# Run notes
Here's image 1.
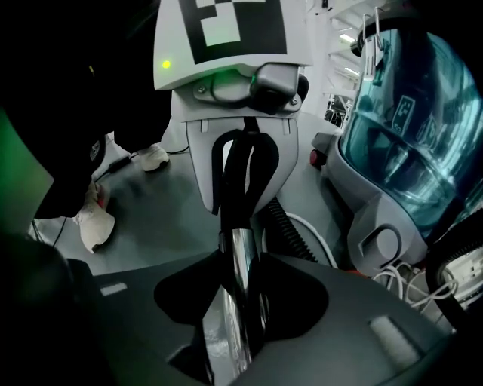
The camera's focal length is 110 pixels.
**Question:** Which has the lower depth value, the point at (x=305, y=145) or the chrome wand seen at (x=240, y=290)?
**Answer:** Going with the chrome wand seen at (x=240, y=290).

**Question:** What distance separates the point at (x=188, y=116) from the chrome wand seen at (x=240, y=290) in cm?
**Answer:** Around 14.9 cm, point to point.

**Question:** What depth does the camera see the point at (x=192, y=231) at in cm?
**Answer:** Close to 17.8 cm.

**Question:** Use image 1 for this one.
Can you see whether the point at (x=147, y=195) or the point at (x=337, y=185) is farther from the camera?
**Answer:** That's the point at (x=147, y=195).

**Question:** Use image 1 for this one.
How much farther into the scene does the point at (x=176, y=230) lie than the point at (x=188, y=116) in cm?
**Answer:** Just about 10.7 cm.

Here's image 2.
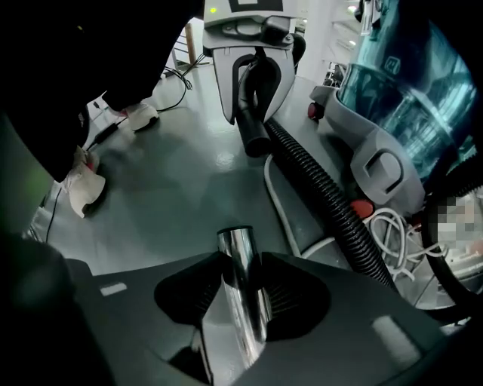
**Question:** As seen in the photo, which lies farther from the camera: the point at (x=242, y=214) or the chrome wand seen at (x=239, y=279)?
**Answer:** The point at (x=242, y=214) is more distant.

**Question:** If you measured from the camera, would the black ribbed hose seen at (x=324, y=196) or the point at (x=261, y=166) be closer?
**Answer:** That's the black ribbed hose seen at (x=324, y=196).

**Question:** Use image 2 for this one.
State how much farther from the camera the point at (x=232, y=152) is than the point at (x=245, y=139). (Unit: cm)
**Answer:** Close to 6.7 cm.

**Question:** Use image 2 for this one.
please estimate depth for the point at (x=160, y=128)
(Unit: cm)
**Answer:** It's roughly 24.4 cm from the lens.

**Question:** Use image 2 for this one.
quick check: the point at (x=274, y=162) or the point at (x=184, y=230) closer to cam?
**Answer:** The closer one is the point at (x=184, y=230).

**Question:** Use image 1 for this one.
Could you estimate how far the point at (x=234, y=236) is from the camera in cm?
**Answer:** Roughly 10.5 cm from the viewpoint.

